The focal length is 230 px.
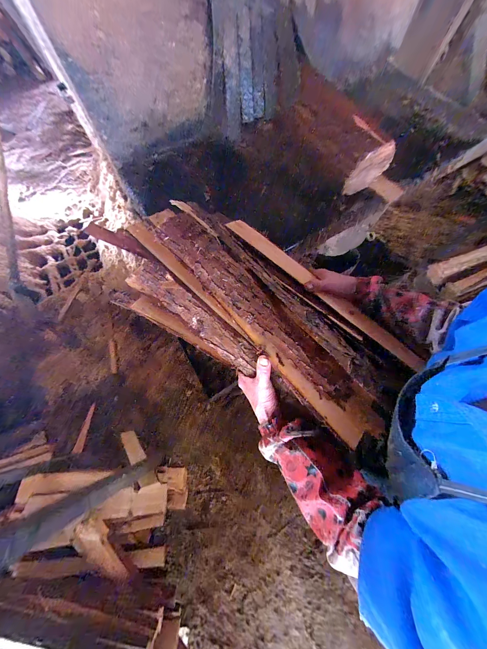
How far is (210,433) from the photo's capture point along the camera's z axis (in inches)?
50.71

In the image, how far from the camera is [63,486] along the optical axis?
882 mm

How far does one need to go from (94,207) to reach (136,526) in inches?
85.61

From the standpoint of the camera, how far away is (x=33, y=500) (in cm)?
82.6

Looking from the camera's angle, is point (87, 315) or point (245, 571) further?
point (87, 315)

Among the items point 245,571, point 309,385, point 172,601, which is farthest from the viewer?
point 245,571

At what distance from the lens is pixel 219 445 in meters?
1.270

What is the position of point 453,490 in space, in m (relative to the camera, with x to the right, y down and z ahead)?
(0.177, 0.140, 0.192)

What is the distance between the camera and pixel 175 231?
384 millimetres

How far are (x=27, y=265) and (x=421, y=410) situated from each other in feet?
7.408

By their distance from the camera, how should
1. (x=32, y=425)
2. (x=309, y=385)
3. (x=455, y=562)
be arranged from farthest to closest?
(x=32, y=425)
(x=309, y=385)
(x=455, y=562)

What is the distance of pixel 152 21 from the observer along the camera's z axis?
0.541 metres

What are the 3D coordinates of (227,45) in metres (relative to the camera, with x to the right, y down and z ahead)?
(-0.044, -0.758, 0.619)

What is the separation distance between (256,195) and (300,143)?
0.889 ft

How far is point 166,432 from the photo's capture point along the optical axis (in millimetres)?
1234

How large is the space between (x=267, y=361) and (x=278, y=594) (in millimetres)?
1340

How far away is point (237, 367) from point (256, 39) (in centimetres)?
88.9

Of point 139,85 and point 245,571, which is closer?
point 139,85

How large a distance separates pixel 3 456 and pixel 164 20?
171.2 centimetres

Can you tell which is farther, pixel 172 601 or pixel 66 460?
pixel 66 460

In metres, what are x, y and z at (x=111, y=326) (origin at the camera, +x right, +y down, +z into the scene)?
(-0.867, 0.013, 1.492)

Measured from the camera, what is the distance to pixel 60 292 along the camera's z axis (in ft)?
5.184

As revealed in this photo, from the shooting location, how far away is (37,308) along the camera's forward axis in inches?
58.67
